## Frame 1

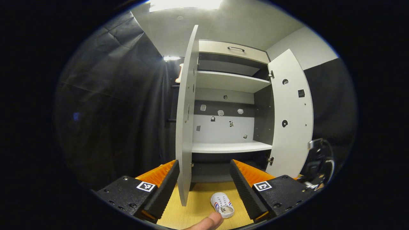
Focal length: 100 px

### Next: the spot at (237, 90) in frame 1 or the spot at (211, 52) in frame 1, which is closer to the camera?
the spot at (211, 52) in frame 1

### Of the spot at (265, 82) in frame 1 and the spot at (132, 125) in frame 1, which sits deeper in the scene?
the spot at (132, 125) in frame 1

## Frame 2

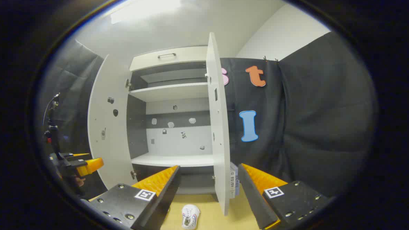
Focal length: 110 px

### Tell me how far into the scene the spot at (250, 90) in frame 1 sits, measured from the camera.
660 millimeters

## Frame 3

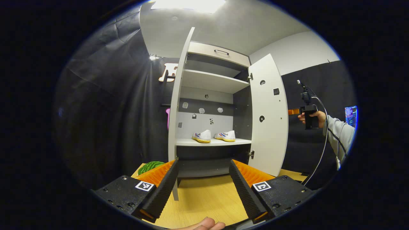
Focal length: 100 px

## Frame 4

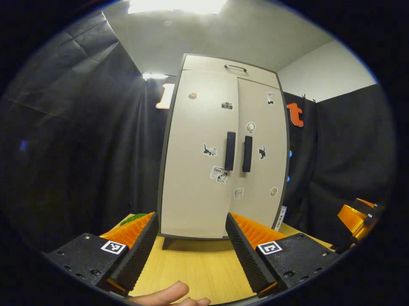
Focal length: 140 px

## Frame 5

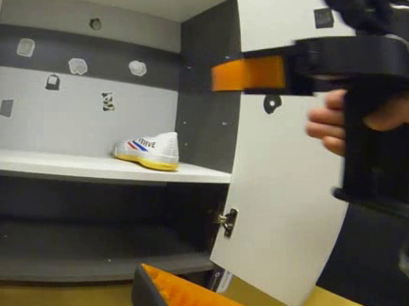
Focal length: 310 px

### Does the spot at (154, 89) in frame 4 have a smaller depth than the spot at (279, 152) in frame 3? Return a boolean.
false

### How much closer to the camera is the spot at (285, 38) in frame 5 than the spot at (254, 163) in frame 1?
130 millimeters

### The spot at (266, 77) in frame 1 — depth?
518 millimeters

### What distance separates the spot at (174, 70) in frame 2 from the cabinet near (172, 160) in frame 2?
620 millimeters

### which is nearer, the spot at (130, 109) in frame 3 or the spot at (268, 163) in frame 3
the spot at (268, 163) in frame 3

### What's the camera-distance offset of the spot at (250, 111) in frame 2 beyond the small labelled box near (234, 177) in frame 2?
388 millimeters

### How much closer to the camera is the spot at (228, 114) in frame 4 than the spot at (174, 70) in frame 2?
189 millimeters

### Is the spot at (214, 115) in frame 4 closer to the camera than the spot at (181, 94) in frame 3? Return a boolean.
true

